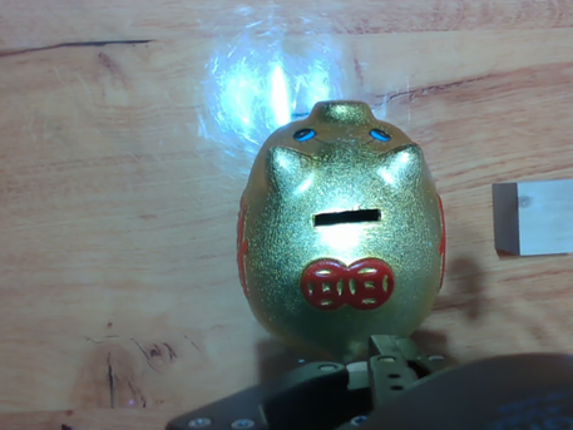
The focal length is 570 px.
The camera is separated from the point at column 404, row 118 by 0.419 m.
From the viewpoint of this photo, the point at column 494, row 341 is 0.430 m away.
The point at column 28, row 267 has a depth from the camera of 0.426 m.
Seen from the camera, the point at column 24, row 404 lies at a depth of 0.432 m.
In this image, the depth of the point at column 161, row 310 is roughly 0.428 m.
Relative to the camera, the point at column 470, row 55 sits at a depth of 0.416 m.
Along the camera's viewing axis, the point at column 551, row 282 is 0.427 m out.
